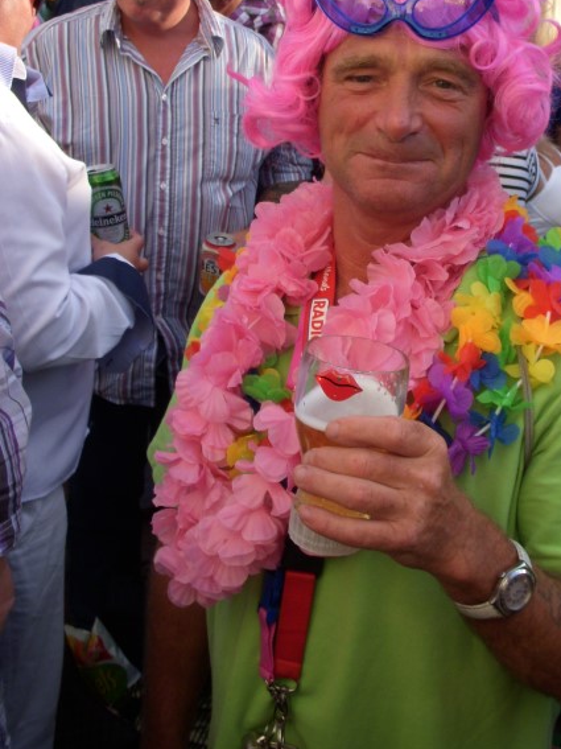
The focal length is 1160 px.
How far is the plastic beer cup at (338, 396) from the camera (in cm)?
83.5
